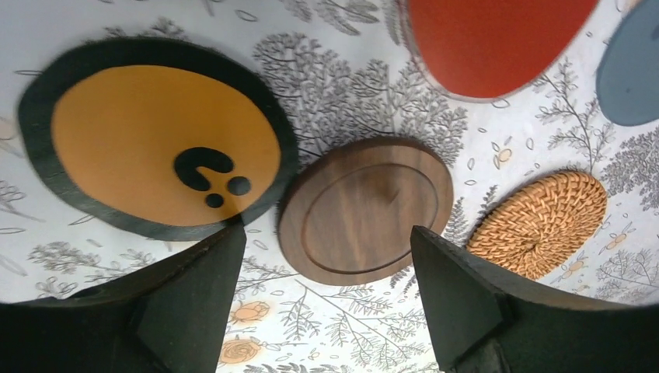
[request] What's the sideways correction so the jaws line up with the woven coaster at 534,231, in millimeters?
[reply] right: 128
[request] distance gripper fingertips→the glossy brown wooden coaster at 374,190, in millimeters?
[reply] 29
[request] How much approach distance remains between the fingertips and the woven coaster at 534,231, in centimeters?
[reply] 3.1
